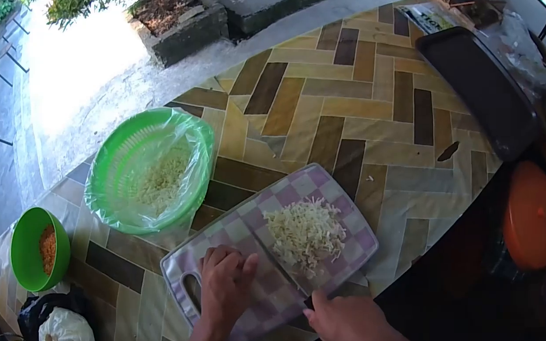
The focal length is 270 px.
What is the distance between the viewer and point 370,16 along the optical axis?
2.373 ft

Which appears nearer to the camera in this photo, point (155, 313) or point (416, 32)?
point (155, 313)

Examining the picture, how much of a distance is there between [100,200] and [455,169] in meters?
0.714

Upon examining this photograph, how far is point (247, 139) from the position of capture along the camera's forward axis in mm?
558

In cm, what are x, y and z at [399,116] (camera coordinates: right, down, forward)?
(29.1, -12.6, 56.7)

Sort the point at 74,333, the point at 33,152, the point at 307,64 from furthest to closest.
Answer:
the point at 33,152
the point at 307,64
the point at 74,333

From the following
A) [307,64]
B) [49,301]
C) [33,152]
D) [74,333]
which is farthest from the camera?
[33,152]

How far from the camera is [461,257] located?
84.4cm

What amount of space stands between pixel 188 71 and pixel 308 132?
1797 millimetres

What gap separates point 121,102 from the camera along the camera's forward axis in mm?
1991

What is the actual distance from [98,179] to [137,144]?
0.109 metres

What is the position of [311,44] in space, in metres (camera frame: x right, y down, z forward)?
(0.107, -0.334, 0.662)

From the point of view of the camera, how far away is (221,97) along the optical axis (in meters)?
0.607

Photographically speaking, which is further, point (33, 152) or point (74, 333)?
point (33, 152)

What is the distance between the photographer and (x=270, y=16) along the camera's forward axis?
2.247 m

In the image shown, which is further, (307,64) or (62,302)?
(307,64)

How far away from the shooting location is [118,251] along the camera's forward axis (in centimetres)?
47.0

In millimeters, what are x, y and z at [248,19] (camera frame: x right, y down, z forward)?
(-201, -1381, 2201)

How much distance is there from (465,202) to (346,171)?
28.8 centimetres

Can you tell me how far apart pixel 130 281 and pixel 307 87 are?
565mm

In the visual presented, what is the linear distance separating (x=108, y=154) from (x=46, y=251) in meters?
0.307

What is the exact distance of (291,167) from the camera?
52.7cm

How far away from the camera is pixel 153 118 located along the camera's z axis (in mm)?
447
